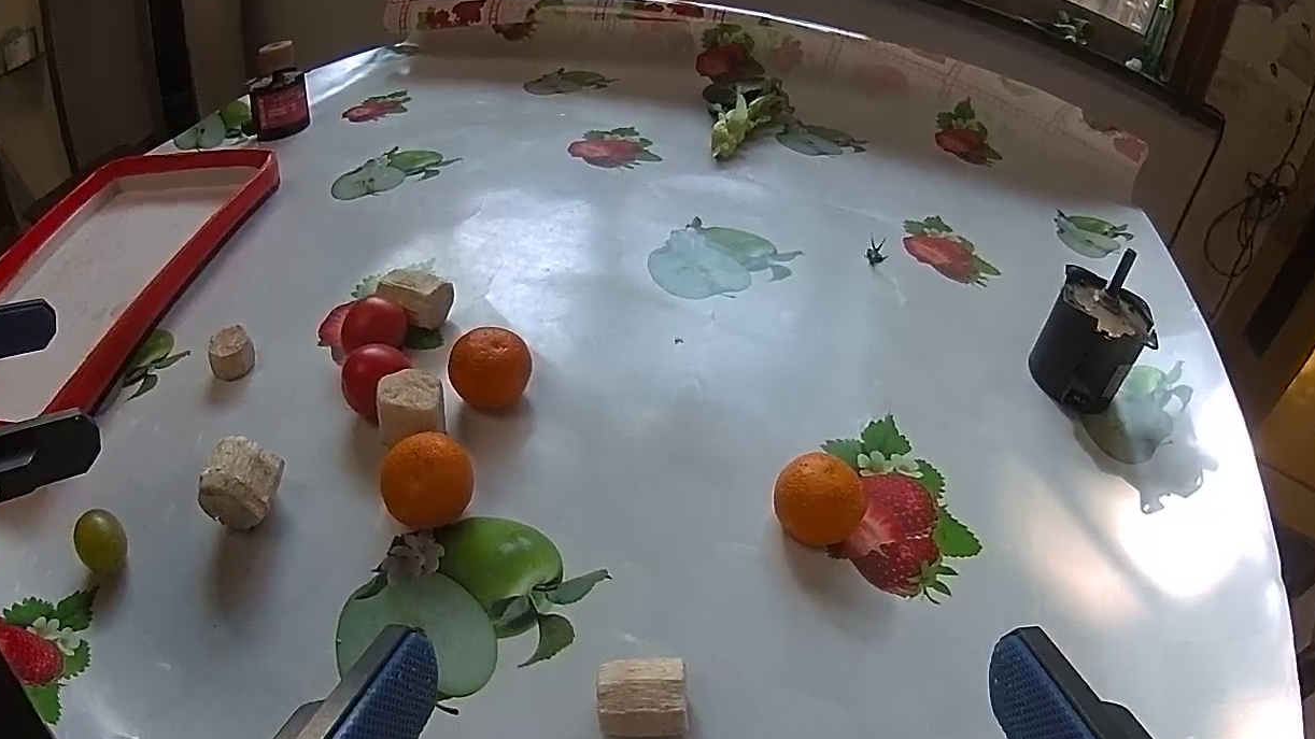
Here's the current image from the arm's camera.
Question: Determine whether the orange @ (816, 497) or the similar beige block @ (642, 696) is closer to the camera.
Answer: the similar beige block

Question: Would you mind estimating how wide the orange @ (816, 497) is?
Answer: 3.4 centimetres

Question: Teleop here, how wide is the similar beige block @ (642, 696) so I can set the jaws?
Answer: 2.6 centimetres

